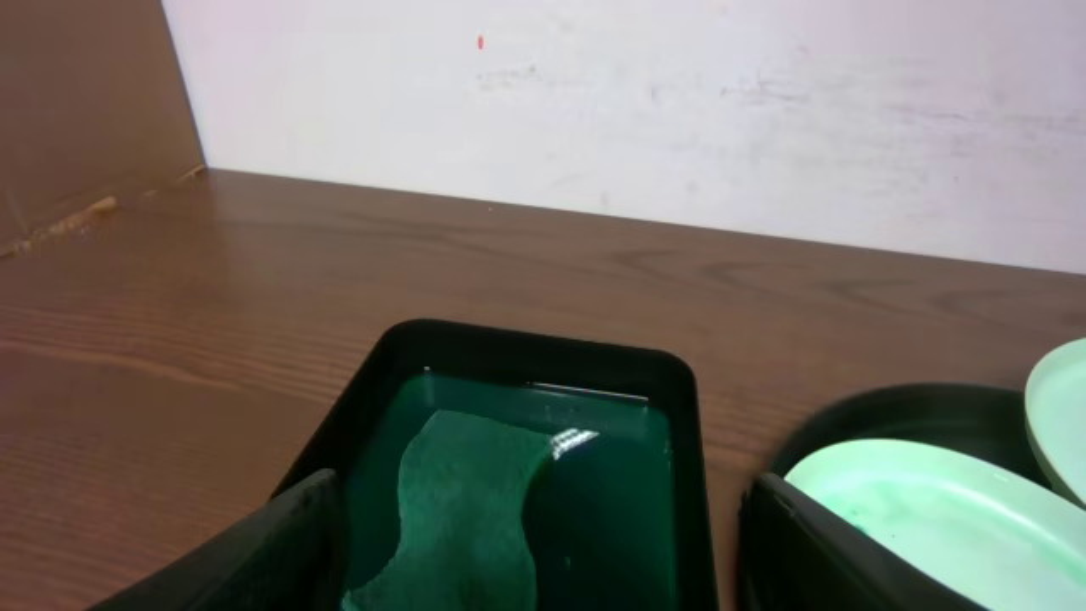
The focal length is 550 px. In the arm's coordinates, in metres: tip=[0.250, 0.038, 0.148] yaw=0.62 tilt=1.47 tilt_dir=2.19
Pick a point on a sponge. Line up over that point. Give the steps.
Sponge: pixel (459, 510)
Spot straight below the gripper: below the picture
Error right in the picture: about -0.031 m
Error up in the picture: about 0.100 m
Picture right, in the arm's axes = (cos(yaw), sin(yaw)) = (cos(0.62), sin(0.62)) = (0.814, 0.581)
Picture up, in the arm's axes = (-sin(yaw), cos(yaw)) = (-0.581, 0.814)
Move = error right * picture right + error up * picture up = -0.031 * (0.814, 0.581) + 0.100 * (-0.581, 0.814) = (-0.083, 0.063) m
Target = tip + move = (0.250, 0.038) + (-0.083, 0.063) = (0.167, 0.101) m
Distance to move = sqrt((-0.083)^2 + 0.063^2) = 0.104 m
Lined up to begin with (within 0.02 m)? 0.104 >= 0.02, so no
